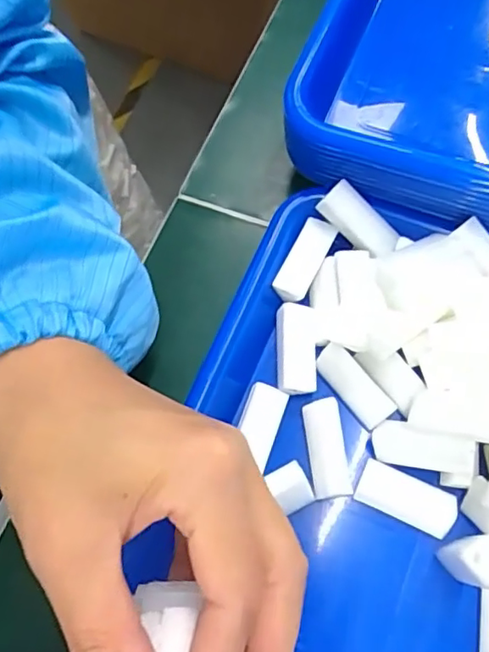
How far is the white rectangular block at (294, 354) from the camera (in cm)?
28.5
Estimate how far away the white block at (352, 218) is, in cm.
29.4
